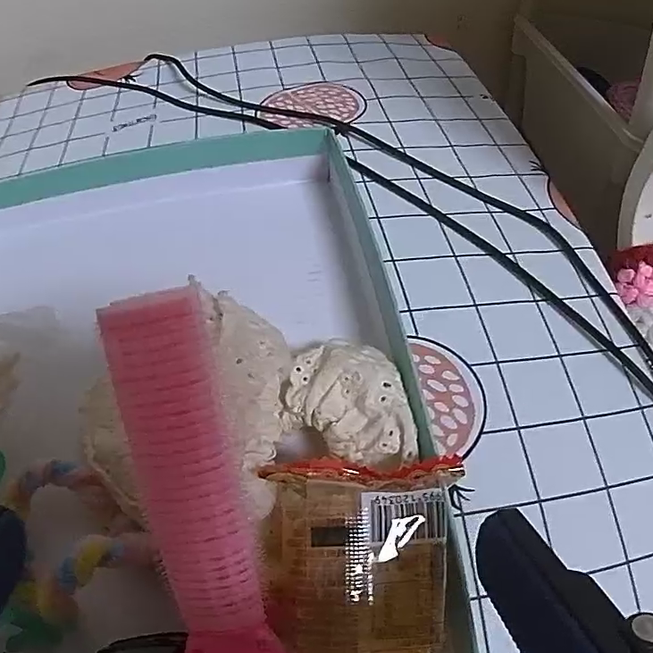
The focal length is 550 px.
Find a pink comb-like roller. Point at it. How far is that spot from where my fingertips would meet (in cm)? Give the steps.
Where the fingertips would meet: at (250, 501), depth: about 12.9 cm
Pink comb-like roller: at (154, 338), depth: about 10.8 cm
Ahead = object depth - fingertip depth = 10.8 - 12.9 = -2.1 cm
Right of the fingertips: about -1.9 cm
Down from the fingertips: about -3.9 cm
Total distance = sqrt(ahead^2 + right^2 + down^2) = sqrt((-2.1)^2 + (-1.9)^2 + (-3.9)^2) = 4.8 cm
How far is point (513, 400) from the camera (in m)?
0.190
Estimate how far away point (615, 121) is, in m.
0.268
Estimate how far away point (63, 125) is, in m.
0.350
